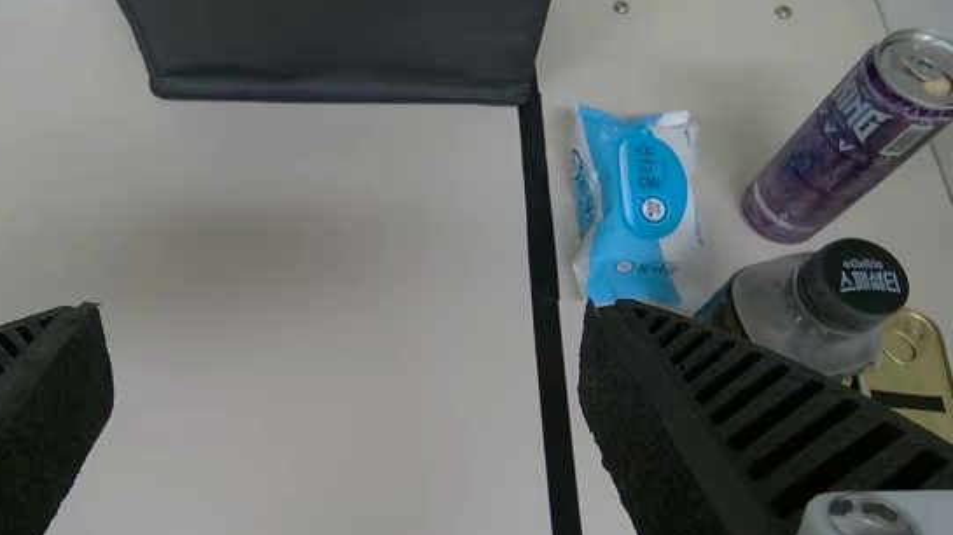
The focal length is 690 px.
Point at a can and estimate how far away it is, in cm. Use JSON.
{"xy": [892, 102], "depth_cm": 35.6}
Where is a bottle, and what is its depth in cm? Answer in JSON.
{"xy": [815, 308], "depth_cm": 30.4}
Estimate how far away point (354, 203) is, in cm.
50.4
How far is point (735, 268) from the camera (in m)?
0.484
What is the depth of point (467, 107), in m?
0.542
